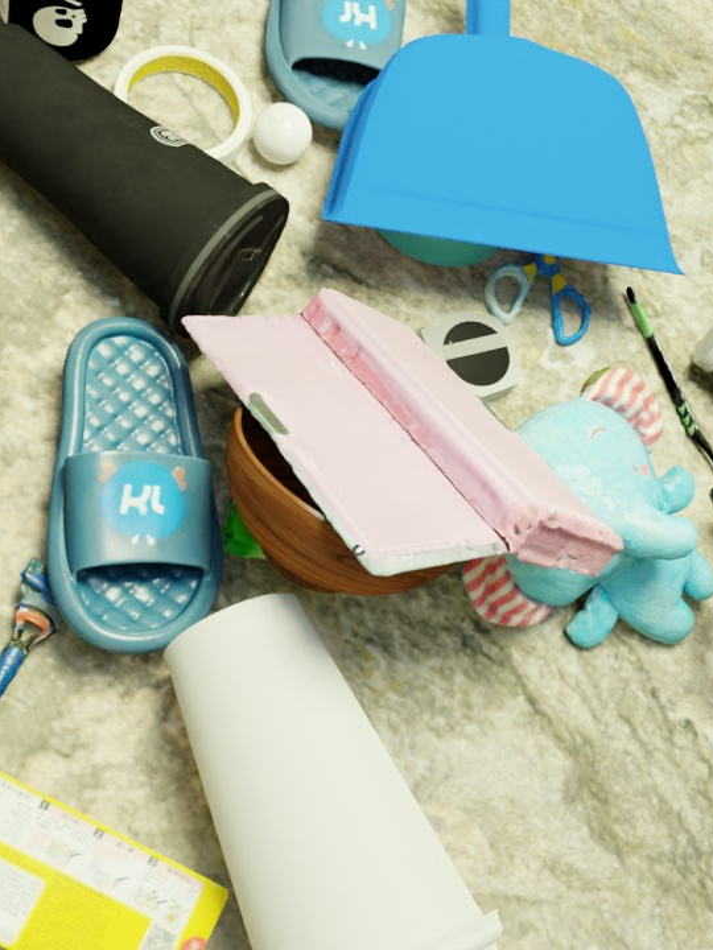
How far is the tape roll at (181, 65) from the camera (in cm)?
82.3
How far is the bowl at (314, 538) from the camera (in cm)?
67.4
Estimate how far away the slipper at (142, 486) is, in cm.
70.1
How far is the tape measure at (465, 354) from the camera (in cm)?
81.7
